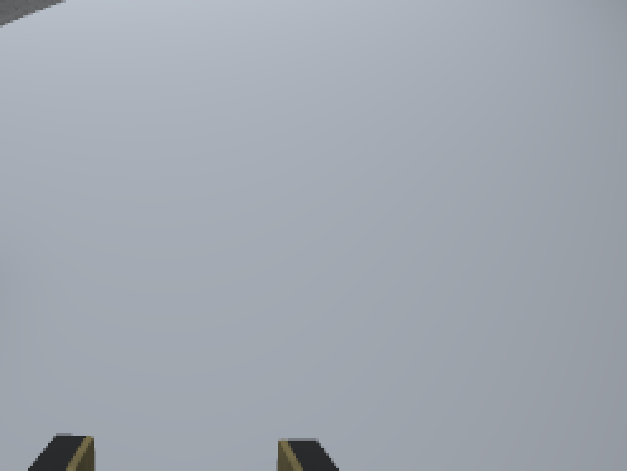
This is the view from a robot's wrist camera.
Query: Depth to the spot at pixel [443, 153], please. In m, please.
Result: 0.271m
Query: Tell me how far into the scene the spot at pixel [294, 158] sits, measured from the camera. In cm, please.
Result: 25.1cm
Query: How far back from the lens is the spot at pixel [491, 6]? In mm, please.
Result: 410mm
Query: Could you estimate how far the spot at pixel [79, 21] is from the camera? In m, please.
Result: 0.316m
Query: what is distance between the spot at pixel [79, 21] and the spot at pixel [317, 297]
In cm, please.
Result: 26.1cm
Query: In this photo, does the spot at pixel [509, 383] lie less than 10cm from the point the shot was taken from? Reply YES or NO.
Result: NO
